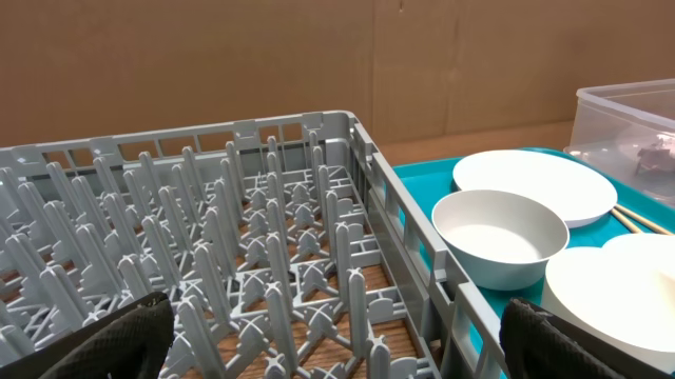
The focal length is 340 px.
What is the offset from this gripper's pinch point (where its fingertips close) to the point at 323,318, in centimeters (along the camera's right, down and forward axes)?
(-1.1, 6.5, 16.9)

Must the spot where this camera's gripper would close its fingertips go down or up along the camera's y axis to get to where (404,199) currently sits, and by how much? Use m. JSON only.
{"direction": "up", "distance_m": 0.027}

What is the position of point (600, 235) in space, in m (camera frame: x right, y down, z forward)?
(0.286, 0.048, 0.370)

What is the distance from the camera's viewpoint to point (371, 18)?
52.3 centimetres

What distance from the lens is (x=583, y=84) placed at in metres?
0.656

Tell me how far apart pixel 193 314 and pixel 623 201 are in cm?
49.4

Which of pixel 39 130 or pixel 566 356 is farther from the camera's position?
pixel 39 130

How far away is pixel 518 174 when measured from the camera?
485 mm

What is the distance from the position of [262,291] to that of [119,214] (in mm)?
182

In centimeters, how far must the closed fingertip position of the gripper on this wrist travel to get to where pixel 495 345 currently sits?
11.4

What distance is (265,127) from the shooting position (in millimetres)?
489

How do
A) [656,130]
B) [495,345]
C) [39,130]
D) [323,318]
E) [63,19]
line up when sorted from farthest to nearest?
[39,130] > [63,19] > [656,130] > [323,318] > [495,345]

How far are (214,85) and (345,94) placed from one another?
208mm

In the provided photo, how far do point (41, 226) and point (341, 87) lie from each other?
448 mm

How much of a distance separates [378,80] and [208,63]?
26.8 cm

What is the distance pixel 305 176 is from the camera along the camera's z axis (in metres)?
0.500

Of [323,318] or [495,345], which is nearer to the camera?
[495,345]

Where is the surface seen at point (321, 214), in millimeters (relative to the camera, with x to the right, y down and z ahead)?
(-22, 29, 431)

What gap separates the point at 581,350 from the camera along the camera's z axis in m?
0.066

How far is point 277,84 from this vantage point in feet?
1.783

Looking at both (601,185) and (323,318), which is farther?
(601,185)

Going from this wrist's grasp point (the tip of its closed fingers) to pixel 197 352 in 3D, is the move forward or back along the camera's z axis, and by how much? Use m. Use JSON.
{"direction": "forward", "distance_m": 0.127}

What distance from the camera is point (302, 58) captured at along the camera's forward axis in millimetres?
532

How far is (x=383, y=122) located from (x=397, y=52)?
11.9 cm

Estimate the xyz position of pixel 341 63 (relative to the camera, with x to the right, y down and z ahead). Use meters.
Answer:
(0.004, -0.204, 0.547)

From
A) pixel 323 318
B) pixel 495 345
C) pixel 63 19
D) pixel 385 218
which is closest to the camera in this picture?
pixel 495 345

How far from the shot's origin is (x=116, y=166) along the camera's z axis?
46.8 cm
